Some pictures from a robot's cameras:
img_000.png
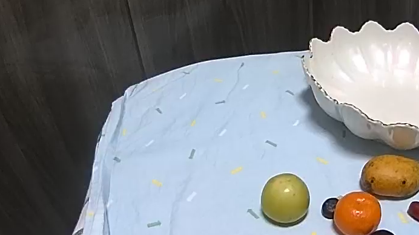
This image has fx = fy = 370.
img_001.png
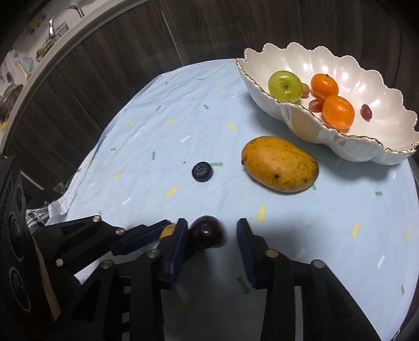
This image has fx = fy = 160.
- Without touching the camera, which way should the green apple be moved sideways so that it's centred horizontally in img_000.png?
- left
